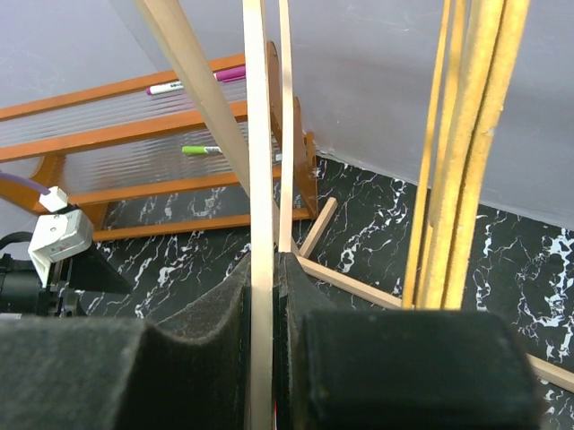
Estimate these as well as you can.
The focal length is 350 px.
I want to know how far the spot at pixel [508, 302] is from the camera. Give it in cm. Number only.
50.9
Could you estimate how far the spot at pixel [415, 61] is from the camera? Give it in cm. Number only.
44.5
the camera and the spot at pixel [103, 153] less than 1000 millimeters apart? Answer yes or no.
Yes.
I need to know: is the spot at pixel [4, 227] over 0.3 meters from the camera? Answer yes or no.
Yes.
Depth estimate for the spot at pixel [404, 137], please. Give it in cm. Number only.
56.5
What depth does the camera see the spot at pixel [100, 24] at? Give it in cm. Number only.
67.6
